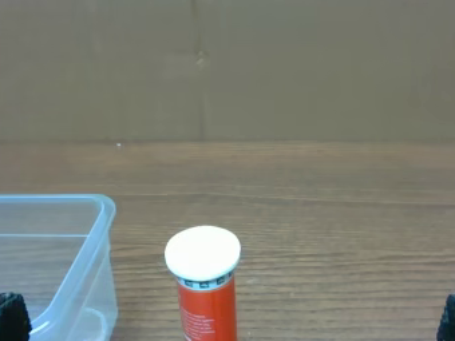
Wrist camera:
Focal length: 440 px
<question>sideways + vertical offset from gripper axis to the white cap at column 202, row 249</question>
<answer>It's 1.2 centimetres left and 4.8 centimetres down in the gripper's frame.</answer>
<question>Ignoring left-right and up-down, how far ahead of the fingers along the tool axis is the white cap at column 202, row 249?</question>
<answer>About 9.2 centimetres along the axis.</answer>
